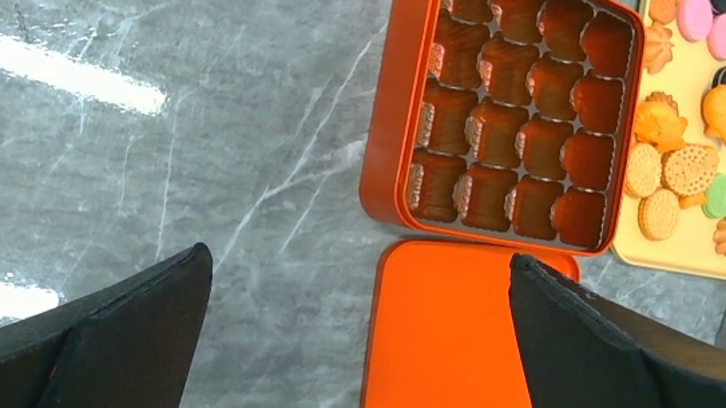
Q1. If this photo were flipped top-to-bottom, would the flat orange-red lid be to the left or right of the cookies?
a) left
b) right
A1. a

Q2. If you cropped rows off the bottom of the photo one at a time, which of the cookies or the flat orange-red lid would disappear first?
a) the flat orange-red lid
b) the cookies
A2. a

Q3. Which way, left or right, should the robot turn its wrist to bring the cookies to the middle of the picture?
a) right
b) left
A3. a

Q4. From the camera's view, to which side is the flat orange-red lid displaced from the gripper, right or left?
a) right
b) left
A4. a

